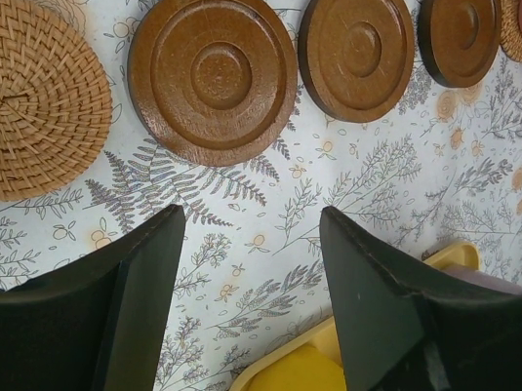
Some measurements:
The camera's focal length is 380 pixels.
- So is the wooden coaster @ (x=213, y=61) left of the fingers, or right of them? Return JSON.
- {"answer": "left"}
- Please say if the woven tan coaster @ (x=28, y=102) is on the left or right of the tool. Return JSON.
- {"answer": "left"}
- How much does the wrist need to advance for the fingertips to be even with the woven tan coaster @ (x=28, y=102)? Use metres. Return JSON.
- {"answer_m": 0.060}
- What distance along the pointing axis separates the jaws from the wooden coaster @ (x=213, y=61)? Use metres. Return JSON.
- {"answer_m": 0.115}
